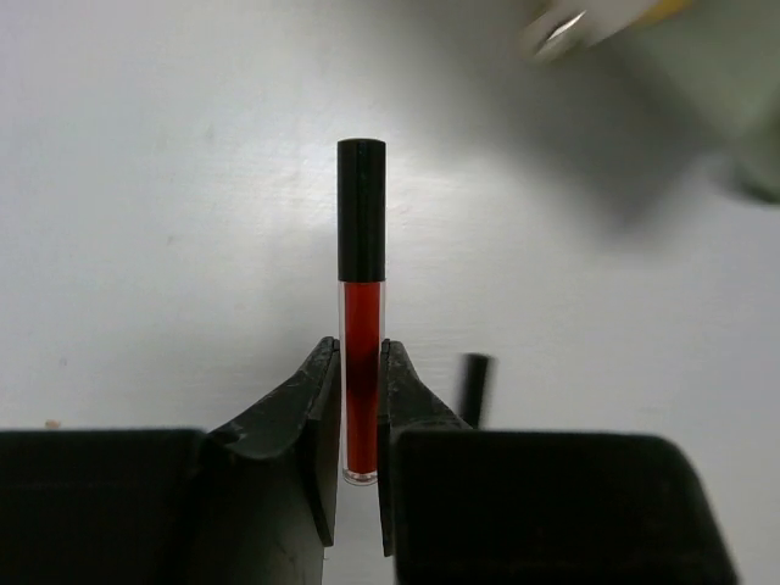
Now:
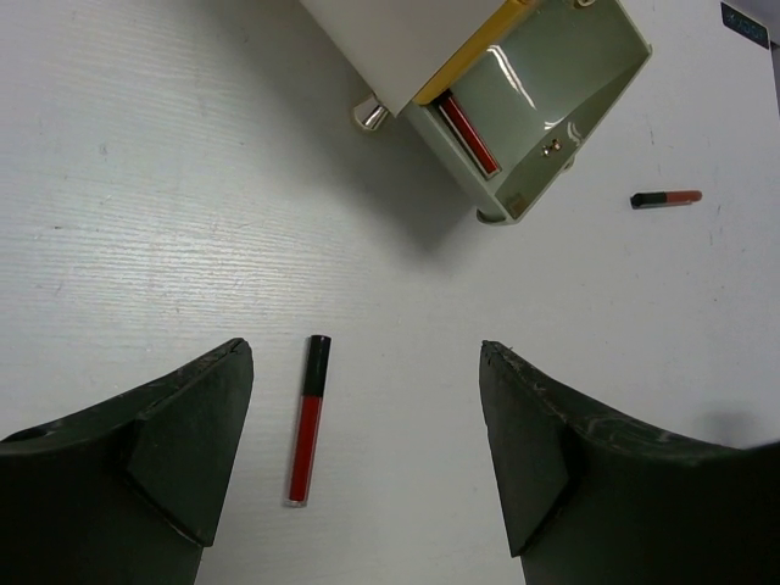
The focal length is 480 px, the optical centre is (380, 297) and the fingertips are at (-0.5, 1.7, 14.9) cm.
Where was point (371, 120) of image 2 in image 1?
[552, 41]
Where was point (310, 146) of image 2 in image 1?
[462, 94]
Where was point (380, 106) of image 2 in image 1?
[572, 20]
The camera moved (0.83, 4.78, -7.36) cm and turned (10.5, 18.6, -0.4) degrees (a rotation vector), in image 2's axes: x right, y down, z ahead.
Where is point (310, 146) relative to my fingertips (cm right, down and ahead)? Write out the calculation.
Match in image 1: (462, 94)
Lens distortion: small
Corrected for the turn = (462, 94) rotated by (-10.5, -18.6, 0.4) degrees = (305, 192)
Parallax in y = 192 − 146 = 46 px
Pixels from centre = 192 − 297 = -105 px
Depth = (focal length × move down − pixels from centre × move ahead) / parallax = (480 × 4.78 − (-105) × (-7.36)) / 46 = (2294.4 − 772.8) / 46 = 1521.6 / 46 = 33.1 cm
Right of the camera = (x − centre x) × depth / focal length = (310 − 380) × 33.1 / 480 = -4.8 cm
Down from the camera = (y − centre y) × depth / focal length = (146 − 297) × 33.1 / 480 = -10.4 cm
Offset = (right, down, depth) − fingertips = (-4.8, -10.4, 33.1) − (-0.5, 1.7, 14.9) = (-4.3, -12.1, 18.2) cm
Would the fingertips close on that exact spot? no
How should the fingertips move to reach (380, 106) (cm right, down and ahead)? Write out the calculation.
Match in image 1: (572, 20)
Lens distortion: small
Corrected for the turn = (572, 20) rotated by (-10.5, -18.6, 0.4) degrees = (400, 142)
Parallax in y = 142 − 106 = 36 px
Pixels from centre = 142 − 297 = -155 px
Depth = (focal length × move down − pixels from centre × move ahead) / parallax = (480 × 4.78 − (-155) × (-7.36)) / 36 = (2294.4 − 1140.8) / 36 = 1153.6 / 36 = 32.0 cm
Right of the camera = (x − centre x) × depth / focal length = (380 − 380) × 32.0 / 480 = 0.0 cm
Down from the camera = (y − centre y) × depth / focal length = (106 − 297) × 32.0 / 480 = -12.7 cm
Offset = (right, down, depth) − fingertips = (0.0, -12.7, 32.0) − (-0.5, 1.7, 14.9) = (0.5, -14.4, 17.1) cm
Would the fingertips close on that exact spot? no
